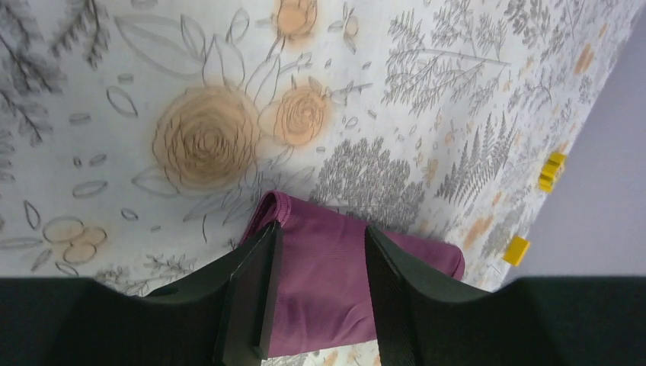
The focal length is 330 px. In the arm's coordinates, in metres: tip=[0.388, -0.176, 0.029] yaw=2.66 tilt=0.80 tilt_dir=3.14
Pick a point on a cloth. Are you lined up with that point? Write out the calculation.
Cloth: pixel (324, 319)
Where the gripper would land, going straight down: (298, 213)
Error right in the picture ≈ 0.011 m
Error up in the picture ≈ -0.082 m
Picture right, in the arm's axes = (cos(yaw), sin(yaw)) = (cos(2.66), sin(2.66)) = (-0.886, 0.463)
Picture up, in the arm's axes = (-sin(yaw), cos(yaw)) = (-0.463, -0.886)
Move = error right × picture right + error up × picture up = 0.011 × (-0.886, 0.463) + (-0.082) × (-0.463, -0.886) = (0.028, 0.078) m
Goal = tip + move = (0.388, -0.176) + (0.028, 0.078) = (0.416, -0.098) m
Length of the move = √(0.028² + 0.078²) = 0.083 m
Lined up (within 0.02 m)? 0.083 ≥ 0.02, so no
